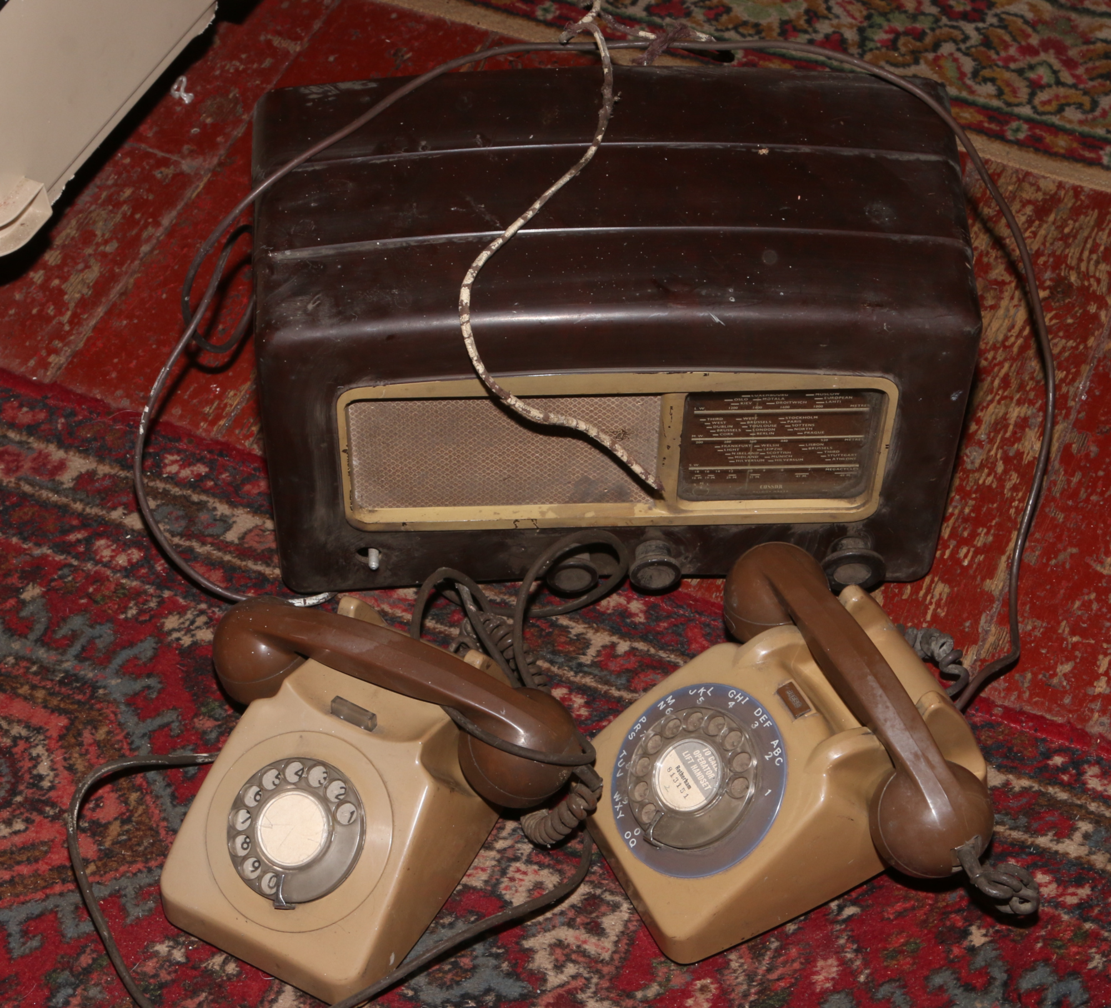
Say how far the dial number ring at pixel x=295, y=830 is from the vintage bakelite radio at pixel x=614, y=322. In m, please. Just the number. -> 0.352
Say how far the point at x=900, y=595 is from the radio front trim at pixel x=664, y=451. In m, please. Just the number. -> 0.233
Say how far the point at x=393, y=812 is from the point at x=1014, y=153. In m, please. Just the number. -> 0.784
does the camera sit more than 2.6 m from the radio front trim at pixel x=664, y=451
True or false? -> False.
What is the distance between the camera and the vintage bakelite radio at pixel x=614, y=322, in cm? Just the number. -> 124.4
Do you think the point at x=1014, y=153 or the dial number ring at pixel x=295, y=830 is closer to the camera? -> dial number ring at pixel x=295, y=830
